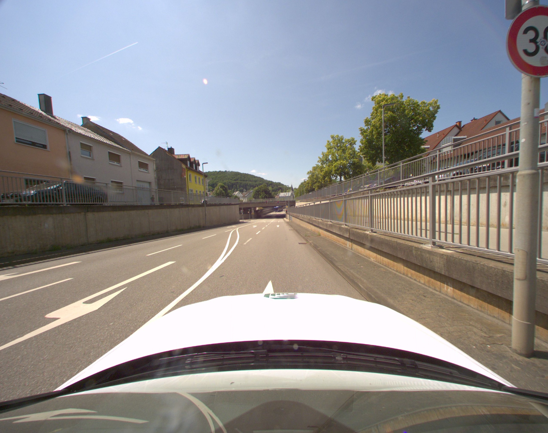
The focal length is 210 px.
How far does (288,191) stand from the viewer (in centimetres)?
4733

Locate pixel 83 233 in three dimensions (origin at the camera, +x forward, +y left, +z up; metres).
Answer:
(10.40, 9.86, -0.93)

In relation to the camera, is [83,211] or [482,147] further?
[83,211]

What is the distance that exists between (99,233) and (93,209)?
4.50 feet

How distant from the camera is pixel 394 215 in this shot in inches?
191

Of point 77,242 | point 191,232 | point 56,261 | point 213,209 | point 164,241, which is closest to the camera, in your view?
point 56,261

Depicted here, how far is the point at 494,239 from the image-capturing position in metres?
4.28

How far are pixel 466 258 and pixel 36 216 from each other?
45.0 ft

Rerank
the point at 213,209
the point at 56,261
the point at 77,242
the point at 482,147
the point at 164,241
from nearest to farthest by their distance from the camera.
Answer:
the point at 482,147 → the point at 56,261 → the point at 77,242 → the point at 164,241 → the point at 213,209

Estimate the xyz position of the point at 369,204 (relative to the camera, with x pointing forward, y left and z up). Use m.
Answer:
(6.01, -2.70, 0.32)

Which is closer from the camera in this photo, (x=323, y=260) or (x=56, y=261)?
(x=323, y=260)

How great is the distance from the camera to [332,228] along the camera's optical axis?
9882mm

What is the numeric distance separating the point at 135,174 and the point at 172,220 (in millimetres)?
11353

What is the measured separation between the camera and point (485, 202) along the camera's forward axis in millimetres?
6219

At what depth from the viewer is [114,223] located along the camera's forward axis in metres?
12.4

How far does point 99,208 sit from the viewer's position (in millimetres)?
11284

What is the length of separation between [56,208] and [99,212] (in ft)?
7.31

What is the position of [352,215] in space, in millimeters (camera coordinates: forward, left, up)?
(7543, -2757, -12)

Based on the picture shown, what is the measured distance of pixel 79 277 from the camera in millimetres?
5313

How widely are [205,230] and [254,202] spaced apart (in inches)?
2276

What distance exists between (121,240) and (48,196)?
4.02 m

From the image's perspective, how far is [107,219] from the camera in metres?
11.9

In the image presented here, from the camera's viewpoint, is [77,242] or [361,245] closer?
[361,245]
